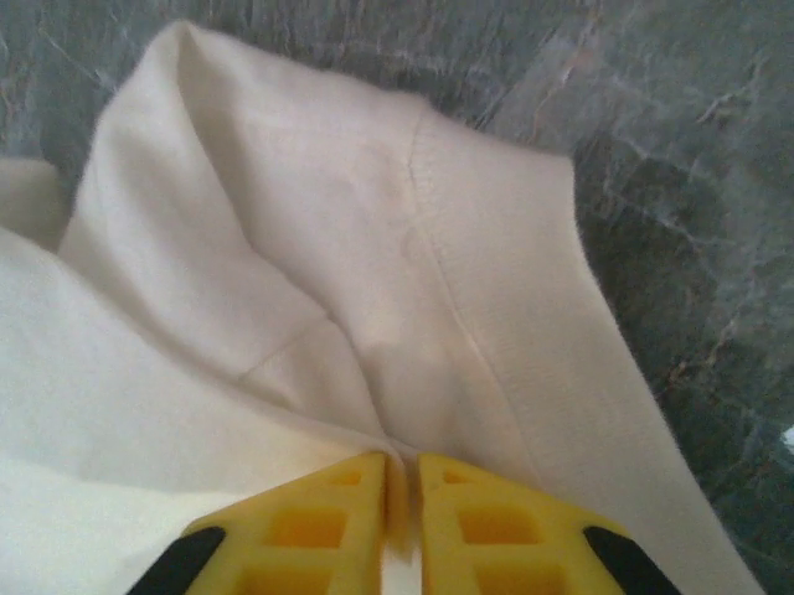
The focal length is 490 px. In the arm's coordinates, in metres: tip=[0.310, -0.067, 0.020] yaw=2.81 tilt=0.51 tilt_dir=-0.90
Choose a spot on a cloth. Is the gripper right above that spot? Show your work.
Cloth: at (307, 273)
Going straight down, the gripper lands at: (404, 475)
Error right in the image ≈ -0.021 m
Error up in the image ≈ 0.038 m
Image right, in the arm's axes = (cos(yaw), sin(yaw)) = (cos(2.81), sin(2.81)) = (-0.946, 0.326)
Image up, in the arm's axes = (-sin(yaw), cos(yaw)) = (-0.326, -0.946)
Move = error right · image right + error up · image up = -0.021 · (-0.946, 0.326) + 0.038 · (-0.326, -0.946) = (0.007, -0.043) m
Target = tip + move = (0.310, -0.067) + (0.007, -0.043) = (0.317, -0.110) m
Distance to move = √(0.007² + (-0.043)²) = 0.044 m
Lined up (within 0.02 m)? 0.044 ≥ 0.02, so no
